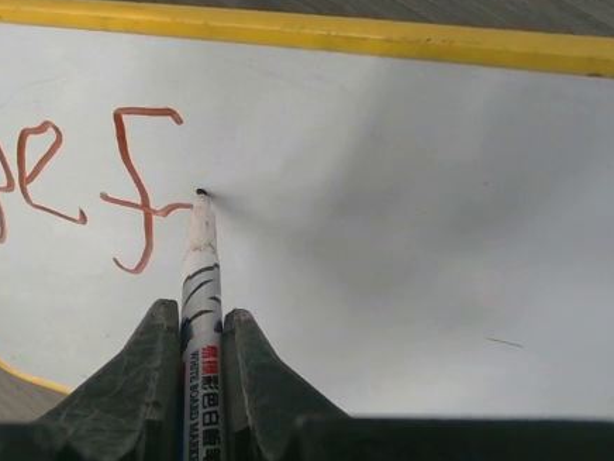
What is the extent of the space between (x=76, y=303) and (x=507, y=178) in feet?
0.66

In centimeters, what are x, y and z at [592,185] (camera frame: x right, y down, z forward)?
(6.4, -1.0, 15.0)

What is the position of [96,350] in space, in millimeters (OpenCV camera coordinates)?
(-112, 64, 310)

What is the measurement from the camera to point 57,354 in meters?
0.33

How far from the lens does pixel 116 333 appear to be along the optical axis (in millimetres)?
286

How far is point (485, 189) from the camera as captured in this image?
158 millimetres

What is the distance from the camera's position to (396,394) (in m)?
0.25

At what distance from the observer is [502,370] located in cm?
21.7

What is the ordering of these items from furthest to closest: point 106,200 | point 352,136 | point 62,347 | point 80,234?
point 62,347, point 80,234, point 106,200, point 352,136

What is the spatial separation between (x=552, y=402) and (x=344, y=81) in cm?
14.6

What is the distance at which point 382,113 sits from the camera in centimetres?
14.7

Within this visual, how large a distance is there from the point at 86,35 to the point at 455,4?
0.25m

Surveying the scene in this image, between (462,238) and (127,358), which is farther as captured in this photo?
(462,238)

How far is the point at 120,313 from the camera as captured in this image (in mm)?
268

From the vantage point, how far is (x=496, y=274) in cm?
18.1

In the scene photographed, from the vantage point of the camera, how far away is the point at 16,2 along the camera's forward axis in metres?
0.15

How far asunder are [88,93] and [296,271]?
0.09 metres

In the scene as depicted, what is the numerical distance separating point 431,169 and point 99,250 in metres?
0.13

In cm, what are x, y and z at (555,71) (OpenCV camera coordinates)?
(4.9, -3.1, 13.0)

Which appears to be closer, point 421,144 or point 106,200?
point 421,144

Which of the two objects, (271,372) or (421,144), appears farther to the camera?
(421,144)

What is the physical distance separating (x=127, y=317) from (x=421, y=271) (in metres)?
0.14

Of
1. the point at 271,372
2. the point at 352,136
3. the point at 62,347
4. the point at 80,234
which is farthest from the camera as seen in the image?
the point at 62,347
